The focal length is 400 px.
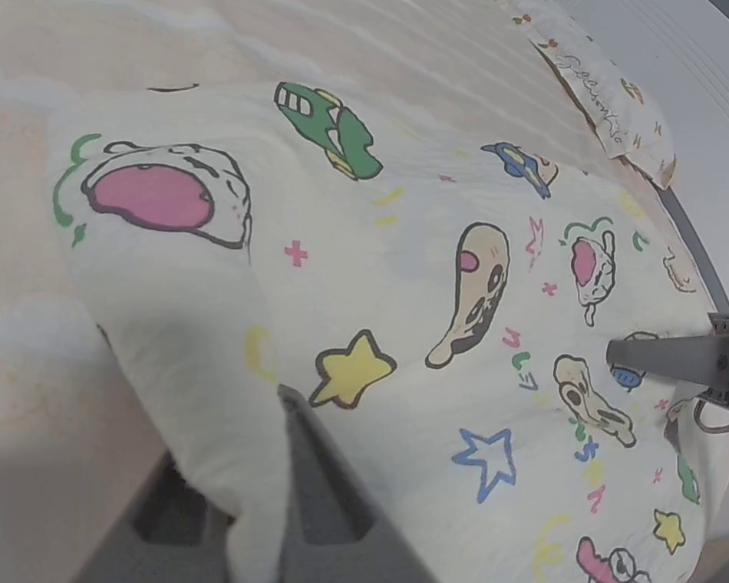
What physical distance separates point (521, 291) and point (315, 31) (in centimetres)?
19.2

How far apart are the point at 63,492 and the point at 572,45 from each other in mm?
935

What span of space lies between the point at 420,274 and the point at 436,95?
0.685 feet

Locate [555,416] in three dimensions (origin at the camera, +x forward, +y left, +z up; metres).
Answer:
(0.164, -0.079, -0.052)

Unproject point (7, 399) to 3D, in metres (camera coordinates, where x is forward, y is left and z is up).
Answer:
(0.068, 0.077, -0.030)

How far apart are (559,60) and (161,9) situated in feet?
2.587

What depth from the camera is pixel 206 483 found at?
2.70 inches

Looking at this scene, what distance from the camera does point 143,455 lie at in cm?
8.6

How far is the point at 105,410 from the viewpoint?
8.3cm

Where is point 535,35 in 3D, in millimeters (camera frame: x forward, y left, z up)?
(718, -389, 496)

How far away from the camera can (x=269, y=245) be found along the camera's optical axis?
9.5cm

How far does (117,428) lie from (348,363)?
0.195 ft

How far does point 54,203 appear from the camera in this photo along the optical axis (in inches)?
3.31

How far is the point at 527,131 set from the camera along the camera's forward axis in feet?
1.241

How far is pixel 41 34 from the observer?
0.098m

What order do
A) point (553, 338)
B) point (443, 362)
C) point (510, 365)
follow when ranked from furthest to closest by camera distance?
point (553, 338)
point (510, 365)
point (443, 362)

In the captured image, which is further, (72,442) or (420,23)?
(420,23)

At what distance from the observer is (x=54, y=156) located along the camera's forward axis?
86 millimetres

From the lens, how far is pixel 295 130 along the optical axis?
0.362 feet

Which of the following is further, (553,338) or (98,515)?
(553,338)

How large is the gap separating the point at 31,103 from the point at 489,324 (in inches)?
6.97

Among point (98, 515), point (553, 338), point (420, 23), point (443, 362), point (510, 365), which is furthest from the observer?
point (420, 23)

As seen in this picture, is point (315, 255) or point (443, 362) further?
point (443, 362)
